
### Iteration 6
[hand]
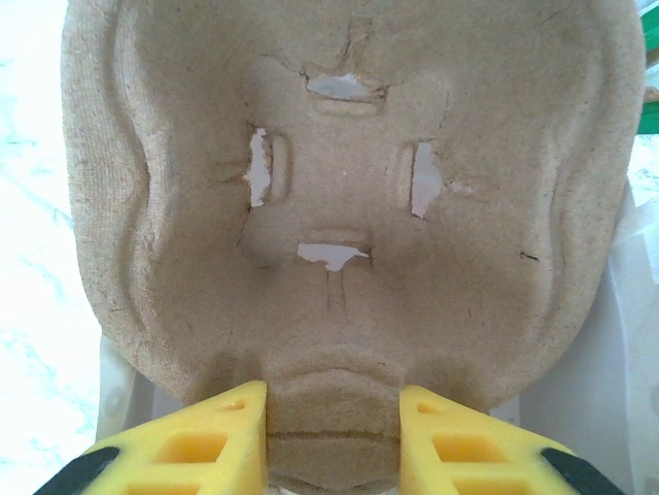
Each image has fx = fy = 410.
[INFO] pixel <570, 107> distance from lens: 81 mm

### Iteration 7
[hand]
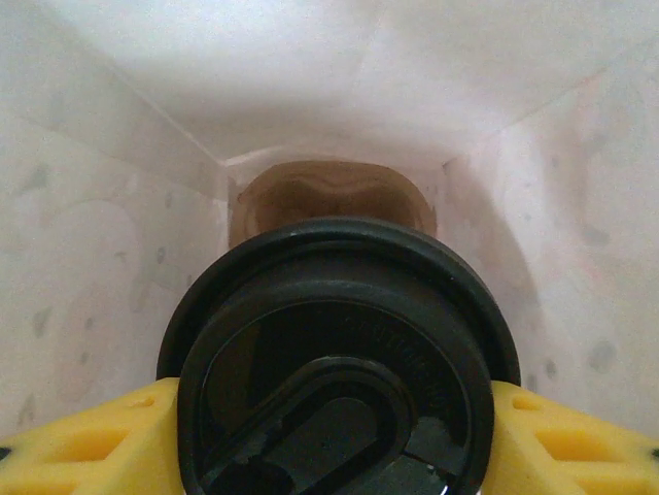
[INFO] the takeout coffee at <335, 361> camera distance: 80 mm
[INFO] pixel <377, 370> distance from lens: 79 mm

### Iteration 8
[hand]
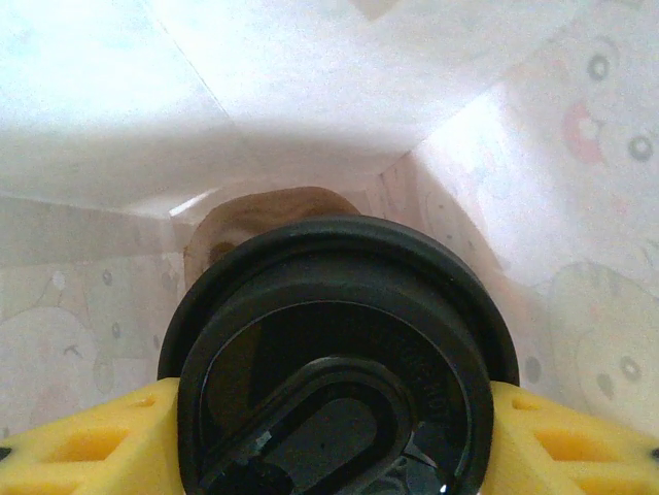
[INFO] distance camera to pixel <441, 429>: 85 mm
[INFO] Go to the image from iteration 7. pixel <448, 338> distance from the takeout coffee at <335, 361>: 22 mm
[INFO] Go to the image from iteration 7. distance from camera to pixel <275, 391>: 83 mm
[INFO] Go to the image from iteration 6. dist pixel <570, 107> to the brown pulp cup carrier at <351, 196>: 57 mm
